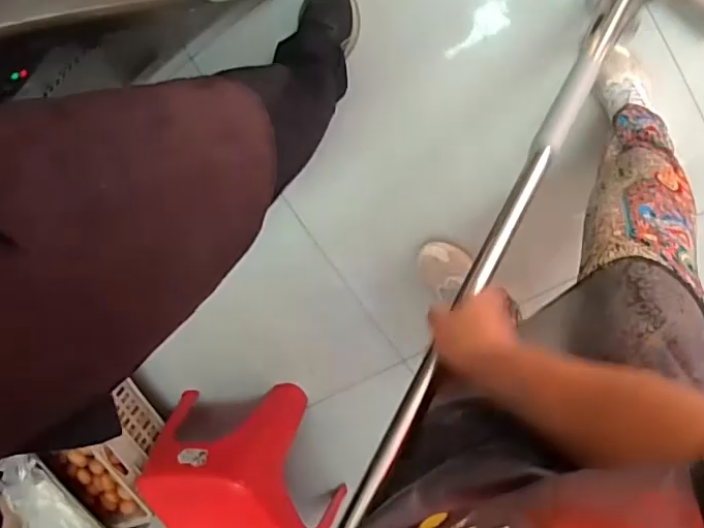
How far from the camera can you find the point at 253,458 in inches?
51.28

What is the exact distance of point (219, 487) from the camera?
129.2 cm

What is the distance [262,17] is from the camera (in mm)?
1101

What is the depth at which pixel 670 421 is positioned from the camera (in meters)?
0.32

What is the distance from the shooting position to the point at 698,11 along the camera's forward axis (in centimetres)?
89.0

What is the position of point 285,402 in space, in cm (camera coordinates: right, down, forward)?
(-15.8, 31.3, 142.8)

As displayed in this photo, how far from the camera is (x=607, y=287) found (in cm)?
61.9

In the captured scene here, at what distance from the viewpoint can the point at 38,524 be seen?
4.183ft

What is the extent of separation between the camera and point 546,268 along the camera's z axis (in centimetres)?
108.3

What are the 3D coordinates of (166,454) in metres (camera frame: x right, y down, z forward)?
(-0.430, 0.416, 1.340)

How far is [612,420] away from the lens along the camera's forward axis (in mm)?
346

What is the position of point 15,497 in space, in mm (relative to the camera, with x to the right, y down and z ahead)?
(-823, 528, 1274)
